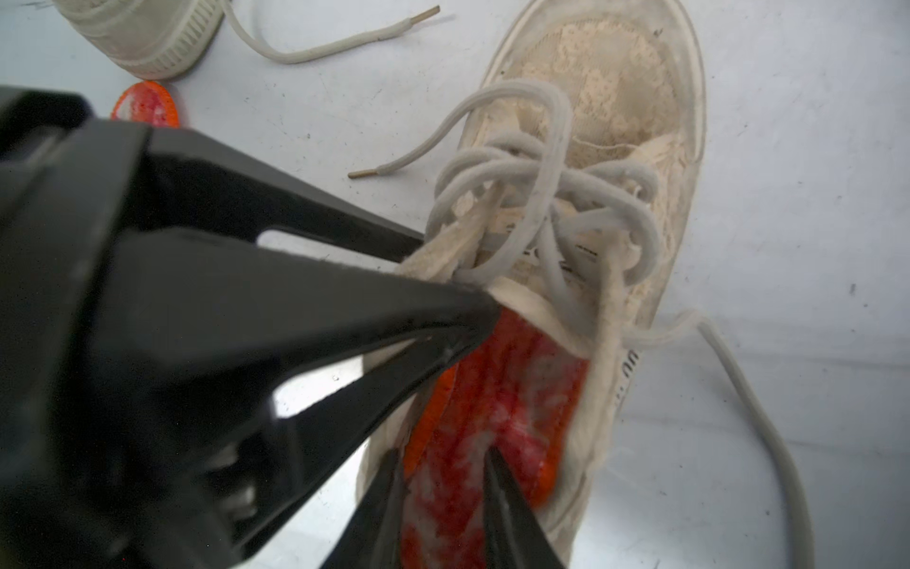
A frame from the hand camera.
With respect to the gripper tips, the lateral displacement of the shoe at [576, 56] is 5 centimeters right.
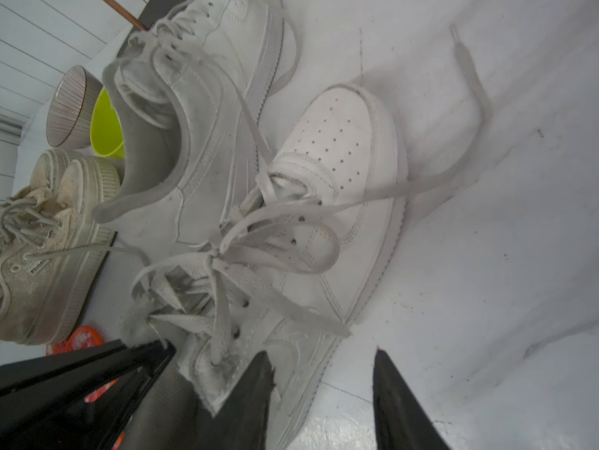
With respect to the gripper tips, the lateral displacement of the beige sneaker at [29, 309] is 37 centimeters left.
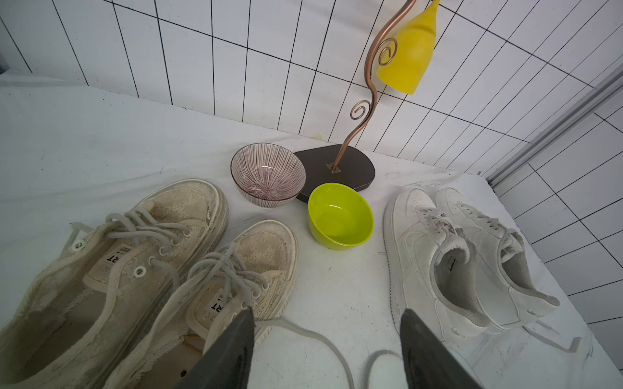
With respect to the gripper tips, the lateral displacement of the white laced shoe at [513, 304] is 28 centimeters right.
